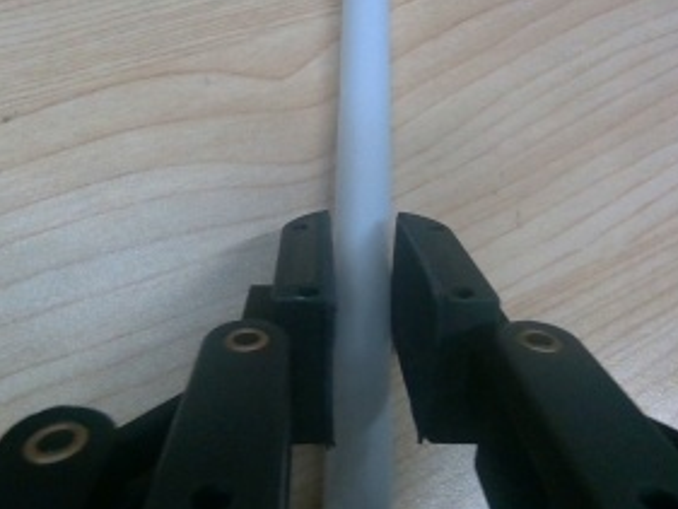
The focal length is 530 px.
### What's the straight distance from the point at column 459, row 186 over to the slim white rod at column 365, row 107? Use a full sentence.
In the real scene, the point at column 459, row 186 and the slim white rod at column 365, row 107 are separated by 3 cm, point to point.

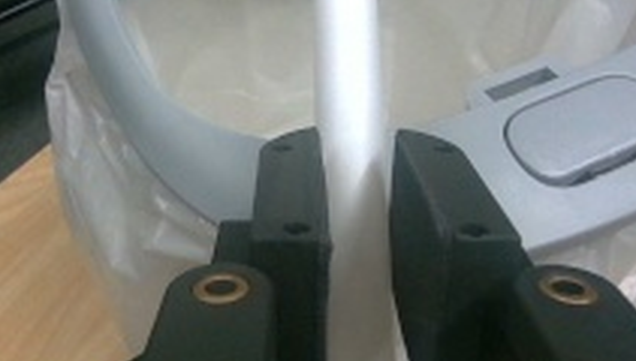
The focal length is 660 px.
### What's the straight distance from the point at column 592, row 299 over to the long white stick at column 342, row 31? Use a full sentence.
In the real scene, the point at column 592, row 299 and the long white stick at column 342, row 31 are separated by 7 cm, point to point.

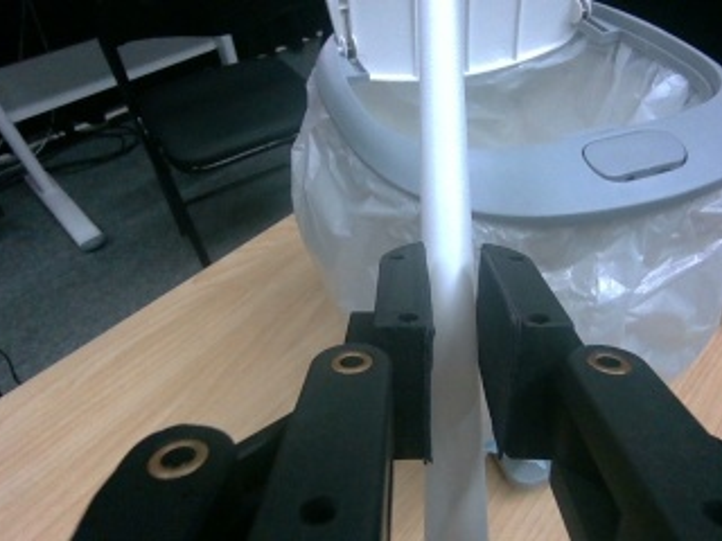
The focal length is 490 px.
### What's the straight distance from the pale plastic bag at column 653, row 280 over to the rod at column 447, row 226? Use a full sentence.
In the real scene, the pale plastic bag at column 653, row 280 and the rod at column 447, row 226 are separated by 13 cm, point to point.

